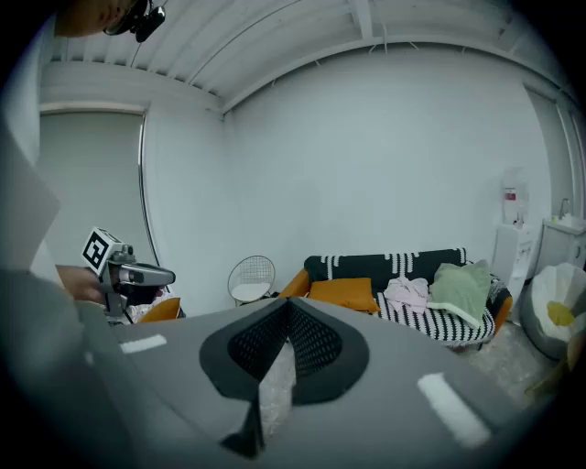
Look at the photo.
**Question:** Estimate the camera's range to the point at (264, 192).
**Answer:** 1.78 m

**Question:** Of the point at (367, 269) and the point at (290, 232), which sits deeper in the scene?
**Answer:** The point at (290, 232)

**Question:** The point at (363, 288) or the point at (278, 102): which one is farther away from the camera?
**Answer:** The point at (278, 102)

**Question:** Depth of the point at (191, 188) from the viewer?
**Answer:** 1.46 m

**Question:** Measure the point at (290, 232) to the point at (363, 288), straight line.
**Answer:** 1.02 m

